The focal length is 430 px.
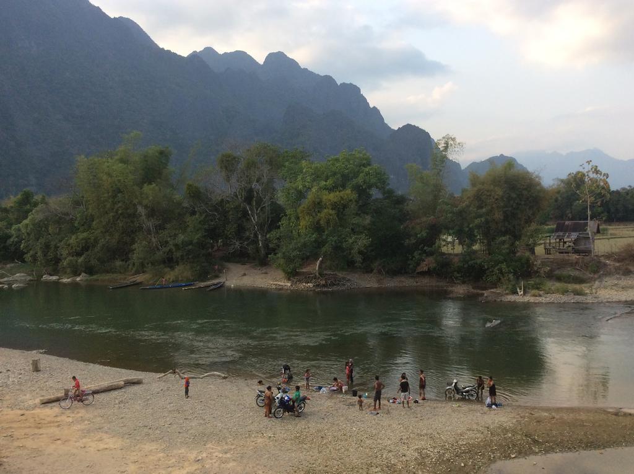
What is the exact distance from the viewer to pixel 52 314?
39188 millimetres

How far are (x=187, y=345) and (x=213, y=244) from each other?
36655 mm

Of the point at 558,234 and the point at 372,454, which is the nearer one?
the point at 372,454

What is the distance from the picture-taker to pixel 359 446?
1376 cm

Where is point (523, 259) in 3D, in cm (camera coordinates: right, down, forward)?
(2156, 239, 4488)

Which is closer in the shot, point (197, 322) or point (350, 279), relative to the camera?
point (197, 322)

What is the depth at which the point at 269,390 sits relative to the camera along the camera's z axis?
16.4 metres

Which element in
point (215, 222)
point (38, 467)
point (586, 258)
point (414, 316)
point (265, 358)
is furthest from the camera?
point (215, 222)

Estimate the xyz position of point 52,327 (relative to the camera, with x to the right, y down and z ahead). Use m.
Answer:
(-21.21, 7.24, 34.44)

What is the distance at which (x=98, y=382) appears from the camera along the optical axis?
2106 centimetres

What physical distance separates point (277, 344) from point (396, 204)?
31877 millimetres

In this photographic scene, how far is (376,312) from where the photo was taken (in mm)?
37125

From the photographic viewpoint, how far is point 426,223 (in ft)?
161

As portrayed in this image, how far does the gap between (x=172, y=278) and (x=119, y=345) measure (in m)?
27.2

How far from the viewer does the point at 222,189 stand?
6094 cm

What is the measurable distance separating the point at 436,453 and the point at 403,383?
461cm

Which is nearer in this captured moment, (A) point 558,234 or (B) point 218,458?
(B) point 218,458

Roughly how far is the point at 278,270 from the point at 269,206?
950 cm

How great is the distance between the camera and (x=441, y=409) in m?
17.4

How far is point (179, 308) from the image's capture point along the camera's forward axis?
41.4m

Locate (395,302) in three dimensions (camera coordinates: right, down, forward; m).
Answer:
(7.52, 6.24, 41.28)

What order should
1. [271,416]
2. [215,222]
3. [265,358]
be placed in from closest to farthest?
1. [271,416]
2. [265,358]
3. [215,222]

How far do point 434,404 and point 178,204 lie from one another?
170 feet
